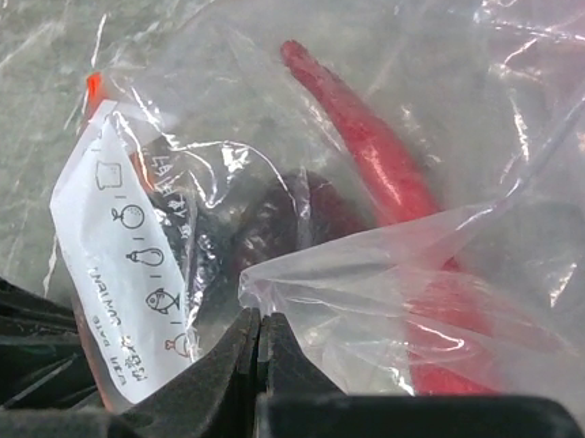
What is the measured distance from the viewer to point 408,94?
0.718 feet

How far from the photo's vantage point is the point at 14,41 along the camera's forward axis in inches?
13.86

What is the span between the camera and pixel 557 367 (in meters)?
0.178

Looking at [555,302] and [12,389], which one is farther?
[12,389]

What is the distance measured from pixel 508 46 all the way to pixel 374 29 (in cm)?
5.5

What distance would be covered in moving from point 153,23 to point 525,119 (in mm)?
198

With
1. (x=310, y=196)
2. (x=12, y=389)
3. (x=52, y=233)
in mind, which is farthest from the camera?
(x=52, y=233)

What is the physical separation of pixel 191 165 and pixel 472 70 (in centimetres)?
11.3

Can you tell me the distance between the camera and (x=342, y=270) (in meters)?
0.193

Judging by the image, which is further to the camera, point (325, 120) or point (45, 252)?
point (45, 252)

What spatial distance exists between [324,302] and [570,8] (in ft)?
0.439

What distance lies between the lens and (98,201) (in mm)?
192

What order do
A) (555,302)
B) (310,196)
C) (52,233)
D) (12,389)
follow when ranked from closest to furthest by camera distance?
1. (555,302)
2. (310,196)
3. (12,389)
4. (52,233)

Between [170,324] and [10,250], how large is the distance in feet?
0.651

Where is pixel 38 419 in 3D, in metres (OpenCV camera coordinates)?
(-0.017, 0.013, 0.034)

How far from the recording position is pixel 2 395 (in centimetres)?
23.4

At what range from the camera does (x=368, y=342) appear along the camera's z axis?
19.3cm

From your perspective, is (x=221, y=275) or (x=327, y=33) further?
(x=327, y=33)

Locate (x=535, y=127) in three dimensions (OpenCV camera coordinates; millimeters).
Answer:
(85, -32, 191)

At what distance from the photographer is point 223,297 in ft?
0.641

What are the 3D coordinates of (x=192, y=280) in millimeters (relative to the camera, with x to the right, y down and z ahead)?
(-37, 23, 194)

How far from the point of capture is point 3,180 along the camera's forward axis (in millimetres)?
344

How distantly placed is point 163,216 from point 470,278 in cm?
11.1
